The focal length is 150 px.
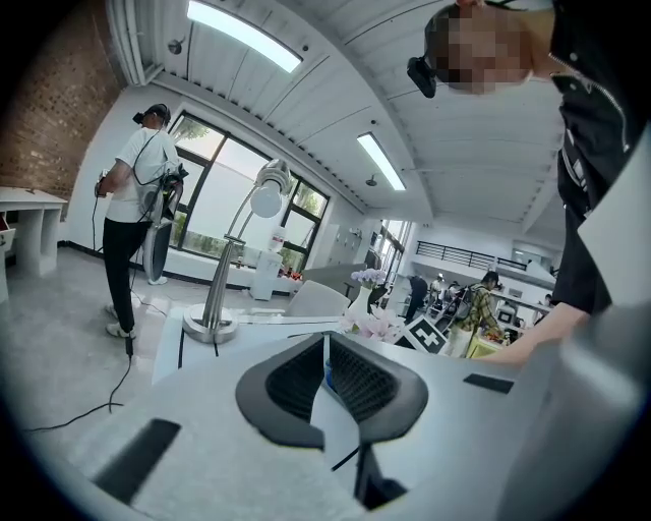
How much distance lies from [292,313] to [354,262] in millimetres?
3017

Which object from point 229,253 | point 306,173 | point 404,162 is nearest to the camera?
point 229,253

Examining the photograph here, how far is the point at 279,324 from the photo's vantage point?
507 millimetres

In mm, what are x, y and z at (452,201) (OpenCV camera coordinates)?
(2474, -1099, 2394)

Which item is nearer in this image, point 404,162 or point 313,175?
point 404,162

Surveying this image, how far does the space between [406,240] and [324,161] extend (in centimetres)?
409.7

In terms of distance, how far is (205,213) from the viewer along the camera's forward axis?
221.7 cm

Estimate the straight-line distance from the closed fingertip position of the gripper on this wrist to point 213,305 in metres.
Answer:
0.364

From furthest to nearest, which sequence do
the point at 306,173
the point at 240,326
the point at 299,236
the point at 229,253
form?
the point at 299,236 > the point at 306,173 > the point at 240,326 > the point at 229,253

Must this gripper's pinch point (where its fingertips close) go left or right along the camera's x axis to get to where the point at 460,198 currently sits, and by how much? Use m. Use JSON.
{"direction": "right", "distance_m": 2.479}

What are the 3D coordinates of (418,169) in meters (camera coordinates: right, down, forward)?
(1.322, -1.260, 1.801)

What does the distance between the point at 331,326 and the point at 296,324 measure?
0.167m

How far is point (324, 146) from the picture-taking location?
2333mm

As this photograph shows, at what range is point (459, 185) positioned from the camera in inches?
74.95

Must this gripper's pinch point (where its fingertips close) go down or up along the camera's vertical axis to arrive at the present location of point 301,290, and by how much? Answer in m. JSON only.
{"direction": "down", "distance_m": 0.212}

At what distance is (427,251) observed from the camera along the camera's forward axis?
5649mm

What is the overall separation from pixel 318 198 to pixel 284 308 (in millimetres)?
2641

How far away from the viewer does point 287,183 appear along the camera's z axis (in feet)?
0.810

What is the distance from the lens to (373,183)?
7.681 ft

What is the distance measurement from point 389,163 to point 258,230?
2571mm

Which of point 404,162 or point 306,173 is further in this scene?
point 306,173

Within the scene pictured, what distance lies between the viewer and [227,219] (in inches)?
98.02

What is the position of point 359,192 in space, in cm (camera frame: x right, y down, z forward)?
(85.9, -163.8, 361.5)

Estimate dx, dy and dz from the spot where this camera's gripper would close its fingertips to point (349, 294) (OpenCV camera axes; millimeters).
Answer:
(490, 694, 2971)

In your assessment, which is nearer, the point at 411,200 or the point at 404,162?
the point at 404,162

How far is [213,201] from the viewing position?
2249 mm

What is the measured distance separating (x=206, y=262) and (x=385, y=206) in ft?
13.589
